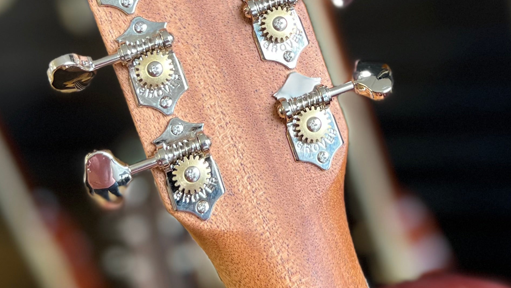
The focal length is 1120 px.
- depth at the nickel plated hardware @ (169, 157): 44 centimeters
